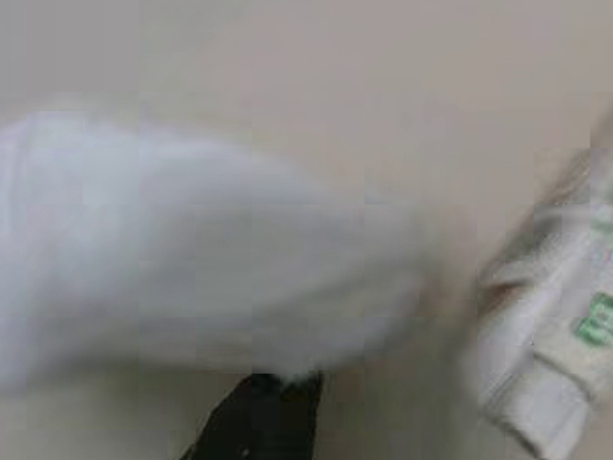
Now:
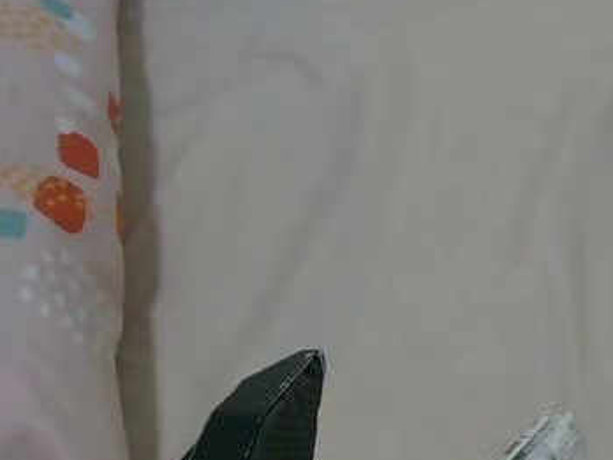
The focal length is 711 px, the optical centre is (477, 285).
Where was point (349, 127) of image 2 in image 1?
out of view
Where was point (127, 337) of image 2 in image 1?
out of view
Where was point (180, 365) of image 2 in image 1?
out of view
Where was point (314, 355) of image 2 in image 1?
on the gripper
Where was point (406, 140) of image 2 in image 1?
out of view
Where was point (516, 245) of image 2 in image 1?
out of view
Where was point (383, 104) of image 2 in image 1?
out of view
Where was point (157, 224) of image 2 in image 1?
out of view
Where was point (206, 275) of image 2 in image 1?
out of view
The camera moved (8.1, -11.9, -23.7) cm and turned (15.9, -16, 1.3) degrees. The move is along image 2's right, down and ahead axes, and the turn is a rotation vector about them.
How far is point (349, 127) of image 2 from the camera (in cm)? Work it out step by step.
Same point in image 1: out of view, so can't triangulate
Depth by eye ≈ 54.2 cm
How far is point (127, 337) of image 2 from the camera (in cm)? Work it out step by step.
Same point in image 1: out of view, so can't triangulate
Depth by eye ≈ 44.1 cm
